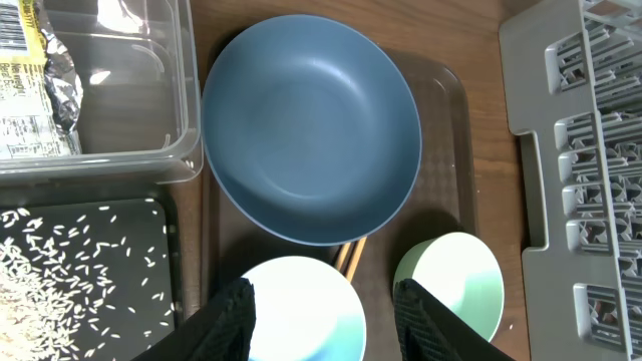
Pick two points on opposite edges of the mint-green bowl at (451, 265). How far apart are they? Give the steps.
Actual size: about 11.3 cm
Edge pixels: (413, 246), (502, 302)
Apparent size = sqrt((502 - 413)^2 + (302 - 246)^2) = 105 px
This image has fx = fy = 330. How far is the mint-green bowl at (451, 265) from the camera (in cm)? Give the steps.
Depth = focal length * actual size / apparent size = 330 * 11.3 / 105 = 35.5 cm
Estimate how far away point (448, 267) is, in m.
0.364
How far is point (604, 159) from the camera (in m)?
0.347
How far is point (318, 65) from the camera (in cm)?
32.6
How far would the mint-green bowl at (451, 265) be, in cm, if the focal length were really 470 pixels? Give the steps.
Depth = focal length * actual size / apparent size = 470 * 11.3 / 105 = 50.6 cm
